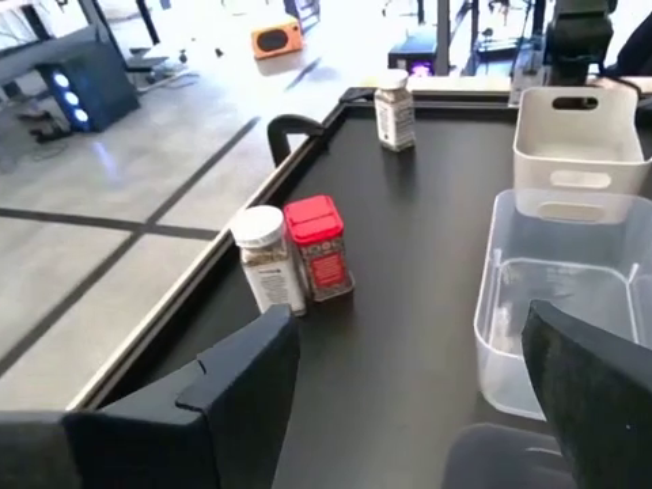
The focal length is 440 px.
Prompt: How far away does the point at 606,419 sit from the point where this was shot in cm?
Response: About 7 centimeters.

Prompt: Quick check: how far is the point at 579,136 from the point at 606,419 in cm?
Response: About 62 centimeters.

Prompt: Give the 3D distance separating the point at 131,95 and the point at 18,266. Report lengths in cm.
Response: About 188 centimeters.

Prompt: What's farther from the viewpoint: the point at 131,95 or the point at 431,393?
Response: The point at 131,95.

Prompt: I want to know how far the point at 281,88 is from the camera. Report lengths in cm.
Response: About 362 centimeters.

